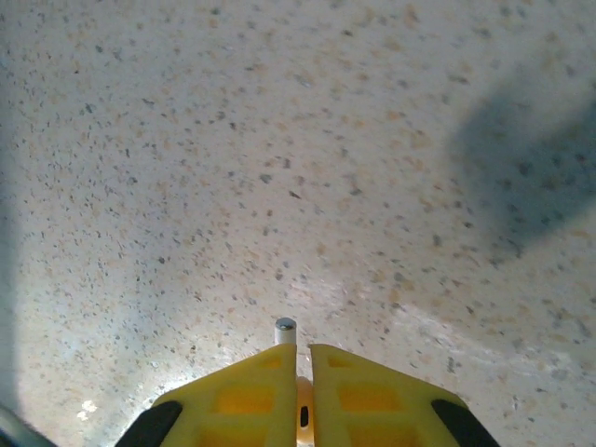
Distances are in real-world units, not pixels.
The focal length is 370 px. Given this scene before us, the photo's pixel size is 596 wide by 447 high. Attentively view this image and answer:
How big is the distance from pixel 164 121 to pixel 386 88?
8.6cm

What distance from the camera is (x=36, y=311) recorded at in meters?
0.245

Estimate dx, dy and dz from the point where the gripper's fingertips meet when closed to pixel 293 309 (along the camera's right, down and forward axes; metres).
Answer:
(-0.003, -0.005, 0.037)

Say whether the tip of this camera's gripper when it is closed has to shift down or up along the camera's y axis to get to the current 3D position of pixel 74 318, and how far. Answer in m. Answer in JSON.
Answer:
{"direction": "down", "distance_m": 0.021}

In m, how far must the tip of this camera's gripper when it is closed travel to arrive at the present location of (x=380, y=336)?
0.032

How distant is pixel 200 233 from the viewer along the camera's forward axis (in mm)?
144

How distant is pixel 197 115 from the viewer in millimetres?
129

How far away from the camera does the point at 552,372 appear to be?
3.59 inches

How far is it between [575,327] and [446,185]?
45mm

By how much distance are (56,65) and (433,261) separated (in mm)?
181

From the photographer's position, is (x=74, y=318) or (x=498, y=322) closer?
(x=498, y=322)

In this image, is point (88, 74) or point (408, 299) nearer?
point (408, 299)

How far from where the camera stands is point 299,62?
0.344 feet

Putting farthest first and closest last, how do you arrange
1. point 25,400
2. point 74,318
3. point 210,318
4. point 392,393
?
point 25,400
point 74,318
point 210,318
point 392,393

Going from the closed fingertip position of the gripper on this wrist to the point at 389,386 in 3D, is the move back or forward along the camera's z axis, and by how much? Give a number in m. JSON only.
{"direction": "back", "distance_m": 0.024}

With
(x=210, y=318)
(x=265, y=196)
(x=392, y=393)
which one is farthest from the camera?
(x=210, y=318)

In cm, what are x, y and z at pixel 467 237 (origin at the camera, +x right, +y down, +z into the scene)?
(4.3, 0.3, 9.4)

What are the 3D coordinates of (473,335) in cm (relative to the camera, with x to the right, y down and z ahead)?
(4.8, 3.0, 9.9)

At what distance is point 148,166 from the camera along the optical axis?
0.491ft

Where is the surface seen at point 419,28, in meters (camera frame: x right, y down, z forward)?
(0.029, -0.048, 0.087)

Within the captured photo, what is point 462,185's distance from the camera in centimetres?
9.1

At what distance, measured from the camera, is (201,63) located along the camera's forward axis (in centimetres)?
12.3

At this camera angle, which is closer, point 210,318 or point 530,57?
point 530,57

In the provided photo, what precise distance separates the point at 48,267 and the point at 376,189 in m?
0.213

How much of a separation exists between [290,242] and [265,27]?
6.7 cm

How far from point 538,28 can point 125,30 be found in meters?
0.135

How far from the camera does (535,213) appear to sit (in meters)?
0.085
